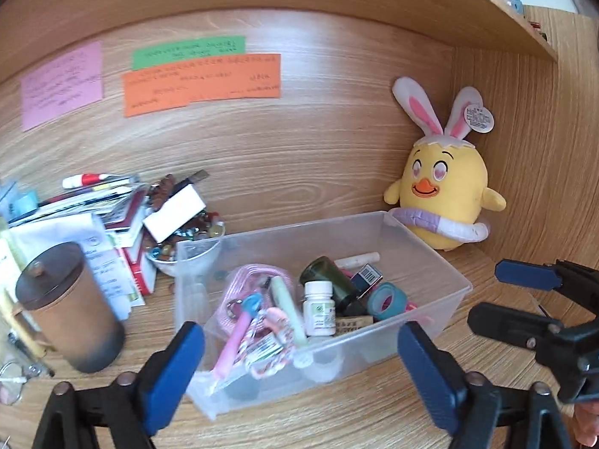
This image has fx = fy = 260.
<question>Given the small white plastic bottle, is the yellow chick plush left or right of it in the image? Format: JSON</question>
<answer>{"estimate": "right"}</answer>
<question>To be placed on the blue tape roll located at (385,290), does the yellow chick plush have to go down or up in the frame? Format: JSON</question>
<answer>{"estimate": "down"}</answer>
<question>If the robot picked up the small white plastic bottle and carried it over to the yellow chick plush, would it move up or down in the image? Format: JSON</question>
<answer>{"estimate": "up"}</answer>
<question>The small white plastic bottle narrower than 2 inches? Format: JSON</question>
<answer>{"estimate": true}</answer>
